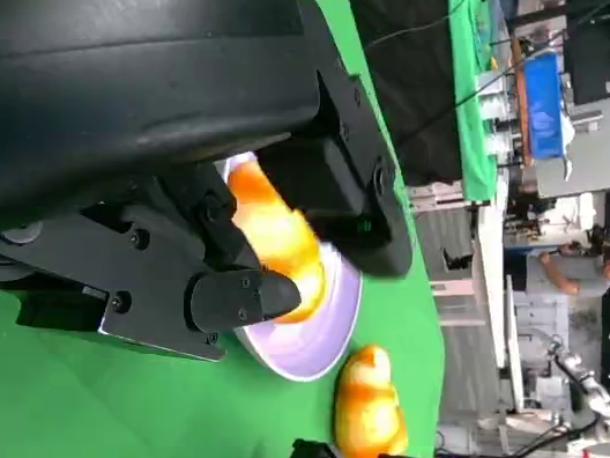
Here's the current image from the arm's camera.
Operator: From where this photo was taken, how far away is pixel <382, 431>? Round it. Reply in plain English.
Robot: The camera is separated from pixel <382, 431> by 35 centimeters.
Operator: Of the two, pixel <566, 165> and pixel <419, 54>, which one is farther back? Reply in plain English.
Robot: Between pixel <419, 54> and pixel <566, 165>, the one that lies farther from the camera is pixel <566, 165>.
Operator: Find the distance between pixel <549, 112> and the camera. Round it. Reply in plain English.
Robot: Pixel <549, 112> lies at roughly 104 centimeters from the camera.
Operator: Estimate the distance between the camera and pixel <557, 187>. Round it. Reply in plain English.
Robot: The camera's distance to pixel <557, 187> comes out to 129 centimeters.
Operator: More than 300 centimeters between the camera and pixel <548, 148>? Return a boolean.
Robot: false
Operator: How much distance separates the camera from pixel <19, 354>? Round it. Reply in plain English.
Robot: Pixel <19, 354> sits 16 centimeters from the camera.
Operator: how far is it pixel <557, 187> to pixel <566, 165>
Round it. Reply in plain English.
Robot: A string stretched from pixel <557, 187> to pixel <566, 165> would measure 18 centimeters.
